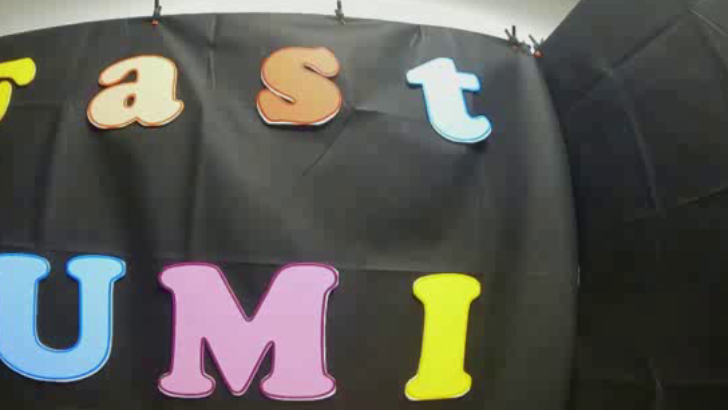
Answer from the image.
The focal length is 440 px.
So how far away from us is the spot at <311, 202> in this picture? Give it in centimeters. 89.0cm
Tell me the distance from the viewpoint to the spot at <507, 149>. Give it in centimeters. 106.6cm
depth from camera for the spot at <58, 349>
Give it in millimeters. 645mm
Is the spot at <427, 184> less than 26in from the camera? no
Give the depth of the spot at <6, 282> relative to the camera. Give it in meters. 0.650m
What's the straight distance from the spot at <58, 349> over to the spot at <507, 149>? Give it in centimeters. 117.1cm
